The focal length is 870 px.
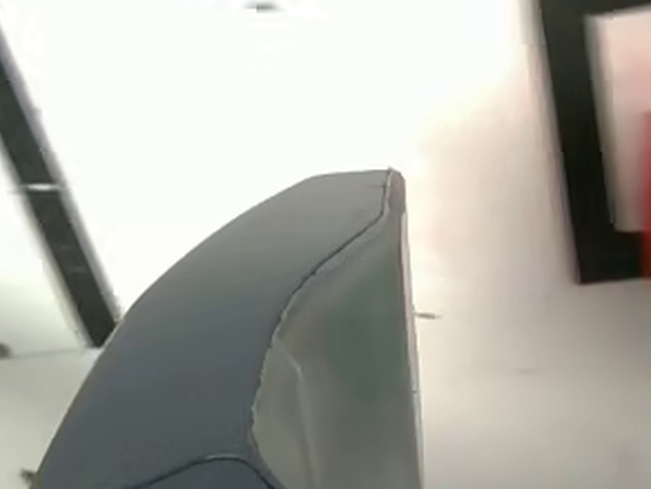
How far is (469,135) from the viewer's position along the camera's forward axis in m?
0.275

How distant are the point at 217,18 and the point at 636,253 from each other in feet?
0.507

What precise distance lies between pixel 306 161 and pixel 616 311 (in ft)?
0.383

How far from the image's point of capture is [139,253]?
32.4 cm

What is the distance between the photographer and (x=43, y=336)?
352 mm

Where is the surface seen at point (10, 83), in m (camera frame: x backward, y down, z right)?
(-0.304, -0.054, -0.106)

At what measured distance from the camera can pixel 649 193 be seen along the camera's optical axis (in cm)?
24.8

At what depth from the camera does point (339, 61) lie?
274 millimetres

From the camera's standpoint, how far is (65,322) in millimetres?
346

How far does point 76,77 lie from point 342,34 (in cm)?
9.2

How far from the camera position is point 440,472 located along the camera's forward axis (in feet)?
1.108

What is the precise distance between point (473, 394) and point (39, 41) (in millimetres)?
194

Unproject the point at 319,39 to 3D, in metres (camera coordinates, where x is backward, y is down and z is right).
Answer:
(-0.272, -0.064, -0.001)

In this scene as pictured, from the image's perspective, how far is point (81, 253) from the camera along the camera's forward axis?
12.97 inches

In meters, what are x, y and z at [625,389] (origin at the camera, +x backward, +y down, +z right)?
(-0.303, 0.052, 0.108)

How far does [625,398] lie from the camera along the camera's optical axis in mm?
305
